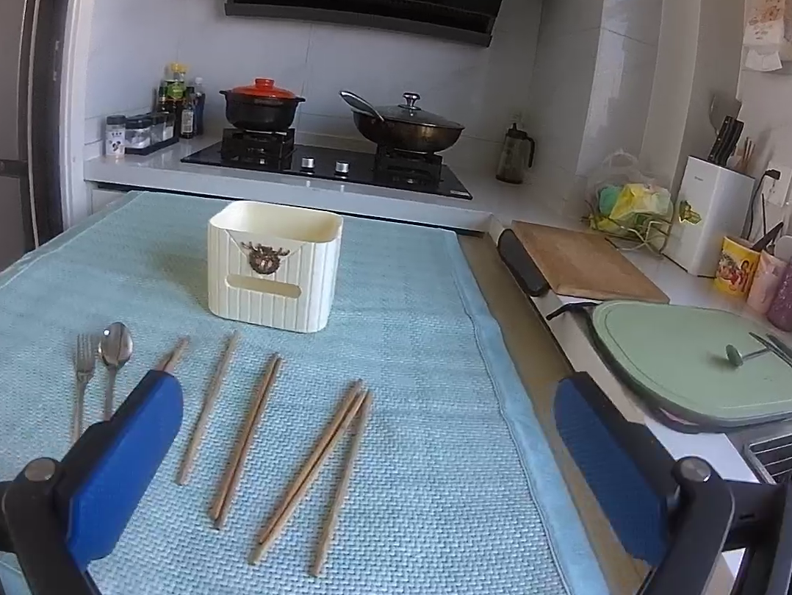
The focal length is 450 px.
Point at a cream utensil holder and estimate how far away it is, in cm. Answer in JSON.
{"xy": [270, 256], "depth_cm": 52.3}
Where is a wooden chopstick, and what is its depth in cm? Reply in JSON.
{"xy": [228, 348], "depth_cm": 48.7}
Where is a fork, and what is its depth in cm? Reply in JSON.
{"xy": [86, 352], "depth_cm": 43.6}
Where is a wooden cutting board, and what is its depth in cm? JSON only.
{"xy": [580, 262], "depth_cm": 70.7}
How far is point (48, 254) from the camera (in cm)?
62.5
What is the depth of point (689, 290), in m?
0.707
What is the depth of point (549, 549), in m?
0.284
